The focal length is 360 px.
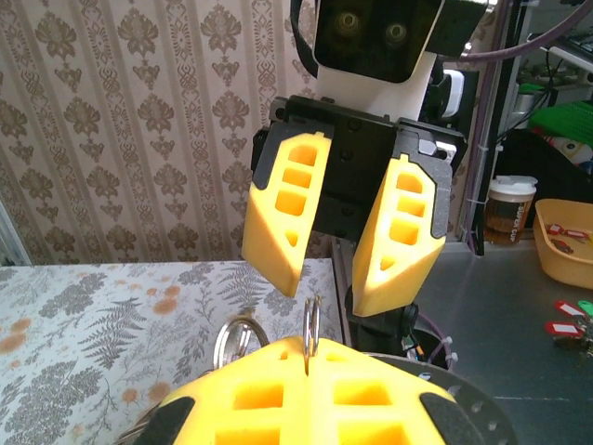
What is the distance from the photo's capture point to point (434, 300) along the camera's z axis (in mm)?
633

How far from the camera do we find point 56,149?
0.712 meters

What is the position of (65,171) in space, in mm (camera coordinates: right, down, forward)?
(-471, -104, 736)

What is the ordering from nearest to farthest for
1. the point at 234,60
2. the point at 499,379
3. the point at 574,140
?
the point at 499,379
the point at 234,60
the point at 574,140

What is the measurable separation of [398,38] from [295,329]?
0.512m

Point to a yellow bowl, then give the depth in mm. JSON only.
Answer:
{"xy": [564, 241], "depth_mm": 755}

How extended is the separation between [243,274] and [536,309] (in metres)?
0.522

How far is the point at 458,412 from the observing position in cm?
5.9

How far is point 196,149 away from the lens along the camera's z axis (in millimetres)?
708

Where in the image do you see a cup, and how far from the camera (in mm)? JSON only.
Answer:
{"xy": [506, 208], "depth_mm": 727}

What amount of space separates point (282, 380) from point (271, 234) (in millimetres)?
59

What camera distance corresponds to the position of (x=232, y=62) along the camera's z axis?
2.059 ft

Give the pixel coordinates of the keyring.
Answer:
[310,326]

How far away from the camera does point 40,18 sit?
599 millimetres

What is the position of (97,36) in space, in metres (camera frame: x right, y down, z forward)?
(-0.339, -0.316, 0.611)

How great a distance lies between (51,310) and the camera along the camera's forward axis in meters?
0.645

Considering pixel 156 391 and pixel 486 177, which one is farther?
pixel 486 177

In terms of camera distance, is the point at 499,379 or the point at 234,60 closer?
the point at 499,379

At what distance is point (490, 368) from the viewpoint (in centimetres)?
50.5

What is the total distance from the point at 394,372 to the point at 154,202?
0.769m
